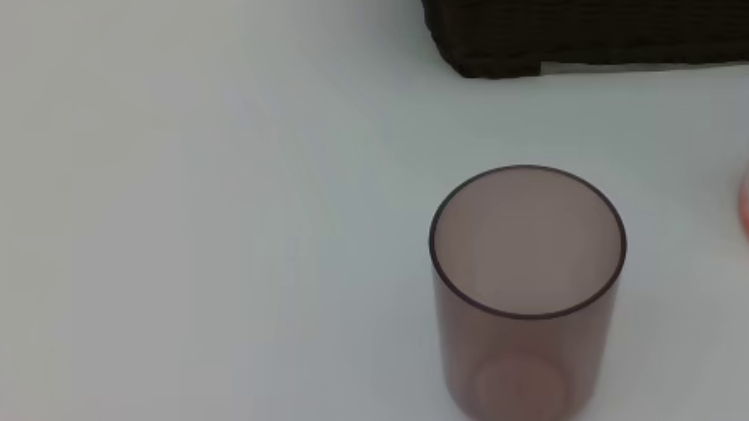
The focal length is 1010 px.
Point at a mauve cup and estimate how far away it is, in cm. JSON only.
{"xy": [528, 242], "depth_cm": 40.0}
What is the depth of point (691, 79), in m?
0.556
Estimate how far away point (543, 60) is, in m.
0.544
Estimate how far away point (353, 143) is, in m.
0.518
